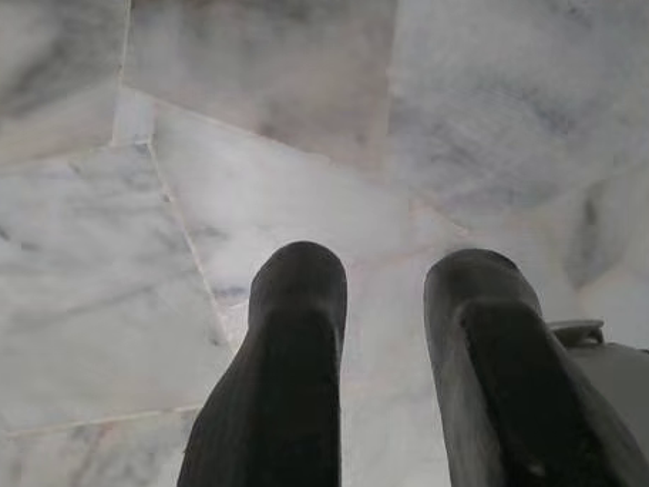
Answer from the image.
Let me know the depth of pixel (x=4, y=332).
28.0 inches
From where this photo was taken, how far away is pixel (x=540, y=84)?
25.0 inches
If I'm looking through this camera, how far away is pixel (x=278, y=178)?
26.2 inches
